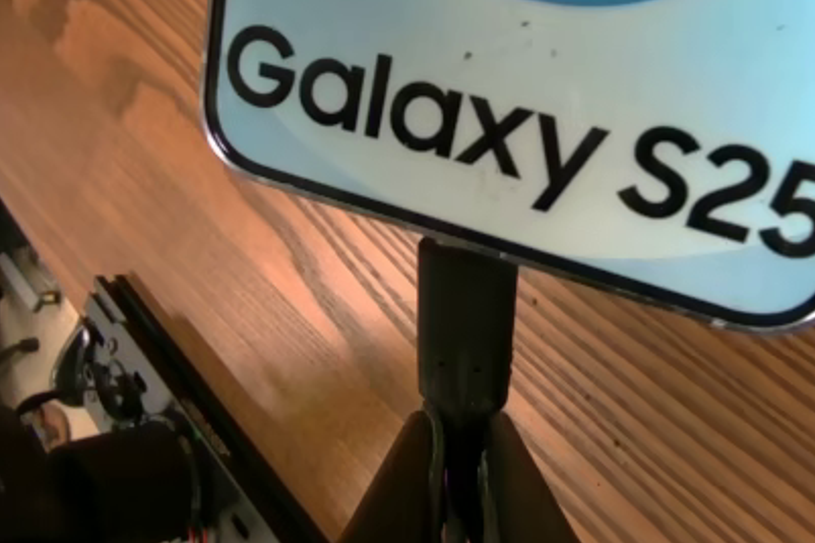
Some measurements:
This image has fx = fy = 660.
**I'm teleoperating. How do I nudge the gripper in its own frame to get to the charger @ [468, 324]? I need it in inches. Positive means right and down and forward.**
(0.0, -0.8, -0.1)

